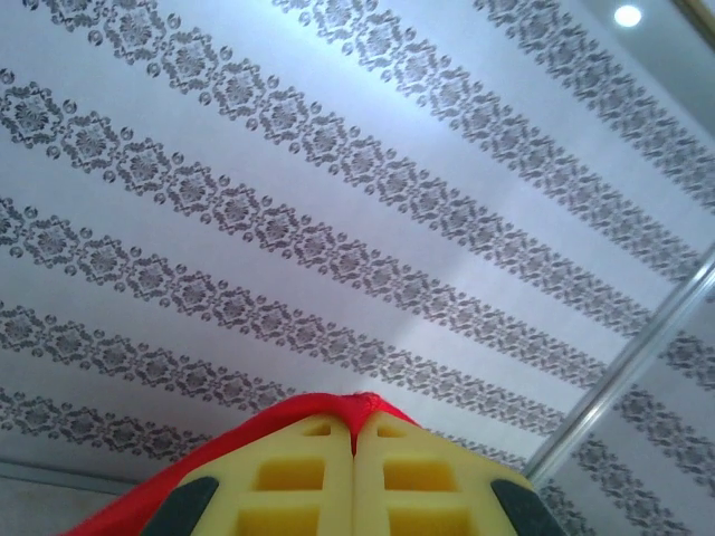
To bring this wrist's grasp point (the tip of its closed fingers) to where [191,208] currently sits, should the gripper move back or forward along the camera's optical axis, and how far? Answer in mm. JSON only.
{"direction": "forward", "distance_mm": 464}

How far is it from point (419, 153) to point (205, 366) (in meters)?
0.443

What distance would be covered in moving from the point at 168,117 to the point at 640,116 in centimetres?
68.3

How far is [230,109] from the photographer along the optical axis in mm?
520

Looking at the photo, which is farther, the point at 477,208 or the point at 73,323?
the point at 477,208

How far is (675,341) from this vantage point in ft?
2.729

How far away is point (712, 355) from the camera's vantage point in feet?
2.535

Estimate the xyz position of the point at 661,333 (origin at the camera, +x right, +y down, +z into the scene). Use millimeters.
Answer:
(603, 119, 841)

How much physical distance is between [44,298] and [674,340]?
3.458 ft

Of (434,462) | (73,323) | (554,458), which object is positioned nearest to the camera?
(434,462)

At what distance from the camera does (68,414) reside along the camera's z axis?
634 millimetres

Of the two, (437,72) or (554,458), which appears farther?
(554,458)

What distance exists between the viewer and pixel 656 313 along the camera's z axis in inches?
33.83

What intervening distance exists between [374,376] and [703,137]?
67.3cm

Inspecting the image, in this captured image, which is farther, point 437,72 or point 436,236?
point 436,236

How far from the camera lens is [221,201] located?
56.4 cm

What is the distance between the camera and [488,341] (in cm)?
78.7

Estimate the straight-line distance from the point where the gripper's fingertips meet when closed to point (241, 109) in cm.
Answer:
50.3

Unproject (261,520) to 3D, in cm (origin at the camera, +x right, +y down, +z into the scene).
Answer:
(-1.2, 3.4, 6.0)

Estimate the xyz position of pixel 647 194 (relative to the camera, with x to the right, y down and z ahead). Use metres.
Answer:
(0.503, -0.130, 0.736)

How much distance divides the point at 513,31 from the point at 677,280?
59.9 cm

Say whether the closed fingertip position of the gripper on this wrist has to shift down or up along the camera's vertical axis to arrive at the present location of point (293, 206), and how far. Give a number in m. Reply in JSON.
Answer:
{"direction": "up", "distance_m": 0.123}

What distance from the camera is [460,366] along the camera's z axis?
31.40 inches

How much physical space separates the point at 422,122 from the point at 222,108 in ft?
0.849

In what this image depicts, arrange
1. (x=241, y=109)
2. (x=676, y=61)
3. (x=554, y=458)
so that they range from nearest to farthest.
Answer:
(x=241, y=109) < (x=676, y=61) < (x=554, y=458)

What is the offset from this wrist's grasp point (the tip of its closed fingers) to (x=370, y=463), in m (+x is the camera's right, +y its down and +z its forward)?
(0.002, -0.004, -0.025)

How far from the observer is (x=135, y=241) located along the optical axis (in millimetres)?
557
